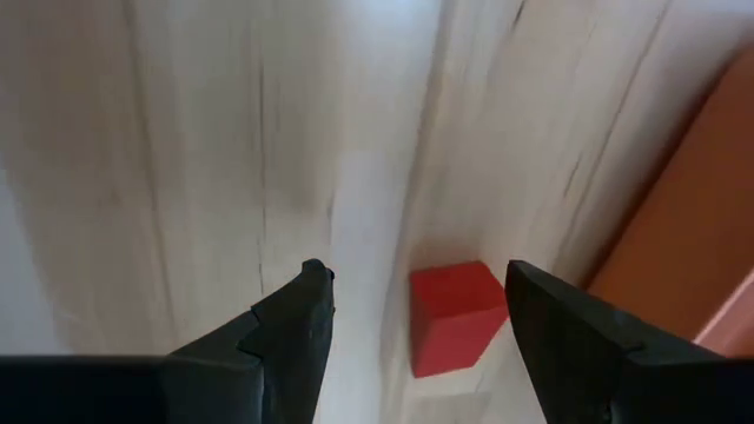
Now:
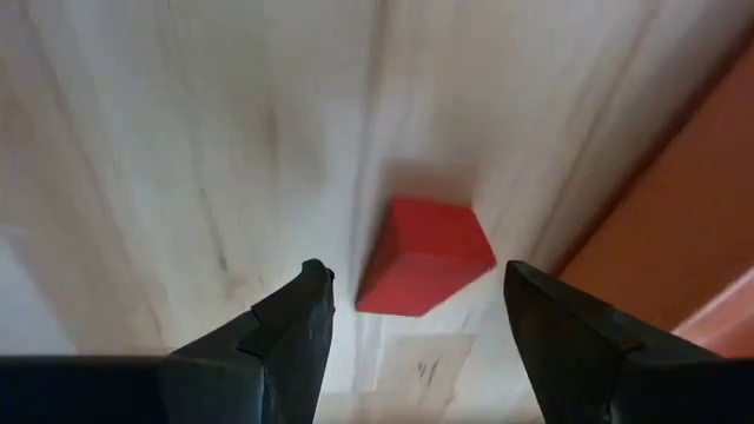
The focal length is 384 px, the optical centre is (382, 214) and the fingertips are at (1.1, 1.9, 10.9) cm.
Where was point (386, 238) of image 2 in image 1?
[419, 306]
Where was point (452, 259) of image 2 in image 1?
[473, 314]
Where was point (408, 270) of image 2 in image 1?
[439, 335]
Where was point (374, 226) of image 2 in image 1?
[406, 295]
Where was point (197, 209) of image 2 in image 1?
[255, 285]
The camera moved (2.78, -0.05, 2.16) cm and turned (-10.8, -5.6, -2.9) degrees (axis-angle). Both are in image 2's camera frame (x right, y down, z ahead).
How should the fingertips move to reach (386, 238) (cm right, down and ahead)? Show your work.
In image 1: (419, 306)
Lens distortion: small
Without the rotation = (419, 306) rotated by (10.8, 5.6, 2.9) degrees = (453, 235)
Disparity in x = 453 - 386 = 67 px
Pixels from centre = 453 - 382 = 71 px
Depth = (focal length * move right - pixels from centre * move ahead) / disparity = (384 * 2.78 - 71 * 2.16) / 67 = (1067.52 - 153.36) / 67 = 914.16 / 67 = 13.6 cm
Right of the camera = (x - centre x) * depth / focal length = (386 - 382) * 13.6 / 384 = 0.1 cm
Down from the camera = (y - centre y) * depth / focal length = (238 - 214) * 13.6 / 384 = 0.8 cm
From the fingertips = (right, down, depth) - fingertips = (0.1, 0.8, 13.6) - (1.1, 1.9, 10.9) = (-1.0, -1.1, 2.7) cm
Would the fingertips close on that exact spot? no
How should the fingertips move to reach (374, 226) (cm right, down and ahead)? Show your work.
In image 1: (406, 295)
Lens distortion: small
Without the rotation = (406, 295) rotated by (10.8, 5.6, 2.9) degrees = (441, 224)
Disparity in x = 441 - 374 = 67 px
Pixels from centre = 441 - 382 = 59 px
Depth = (focal length * move right - pixels from centre * move ahead) / disparity = (384 * 2.78 - 59 * 2.16) / 67 = (1067.52 - 127.44) / 67 = 940.08 / 67 = 14.0 cm
Right of the camera = (x - centre x) * depth / focal length = (374 - 382) * 14.0 / 384 = -0.3 cm
Down from the camera = (y - centre y) * depth / focal length = (226 - 214) * 14.0 / 384 = 0.4 cm
From the fingertips = (right, down, depth) - fingertips = (-0.3, 0.4, 14.0) - (1.1, 1.9, 10.9) = (-1.4, -1.5, 3.1) cm
Would the fingertips close on that exact spot? no
